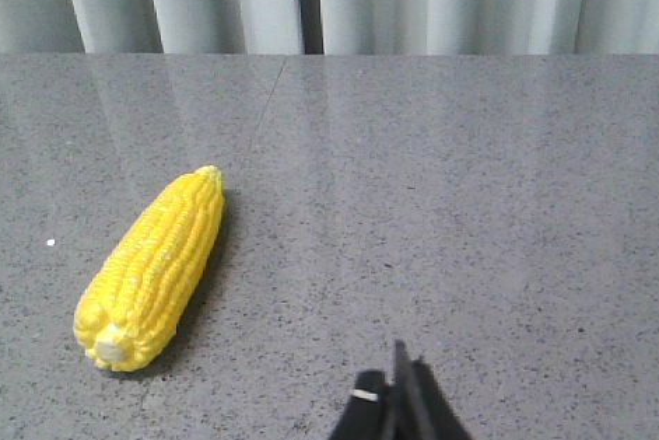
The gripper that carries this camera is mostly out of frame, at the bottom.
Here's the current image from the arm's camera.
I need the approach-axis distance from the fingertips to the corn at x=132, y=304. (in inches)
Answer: 8.6
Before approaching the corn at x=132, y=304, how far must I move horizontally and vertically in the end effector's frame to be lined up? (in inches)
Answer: left: 5.2 / down: 3.4
